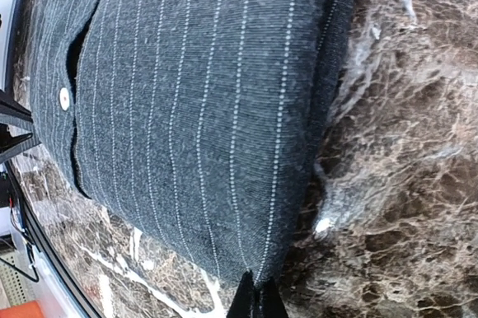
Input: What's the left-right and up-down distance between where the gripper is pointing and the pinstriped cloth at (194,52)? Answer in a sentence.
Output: Relative to where the gripper currently aims, the pinstriped cloth at (194,52) lies 1.9cm to the left and 7.6cm up.
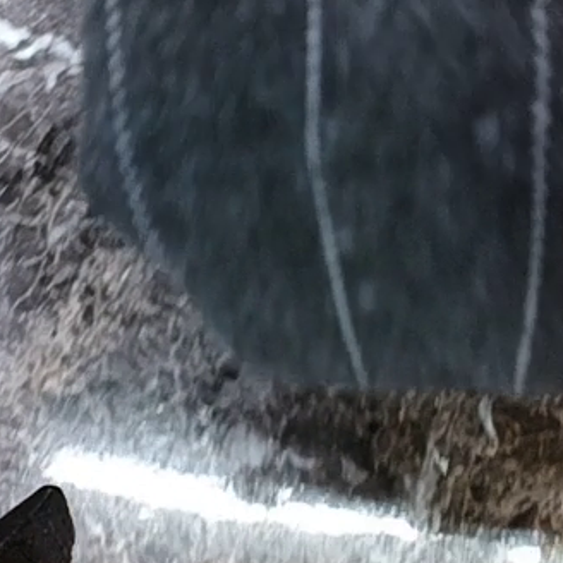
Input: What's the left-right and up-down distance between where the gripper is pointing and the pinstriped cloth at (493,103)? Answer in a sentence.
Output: Relative to where the gripper currently aims, the pinstriped cloth at (493,103) lies 3.1cm to the right and 6.3cm up.
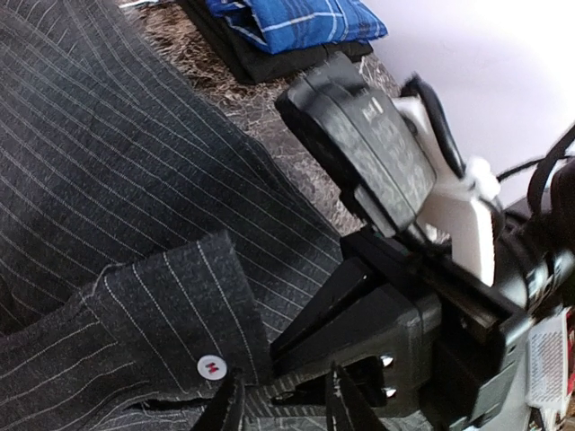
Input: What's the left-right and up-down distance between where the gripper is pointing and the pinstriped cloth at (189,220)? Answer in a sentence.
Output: Relative to where the gripper currently aims, the pinstriped cloth at (189,220) lies 5.9cm to the left and 0.9cm up.
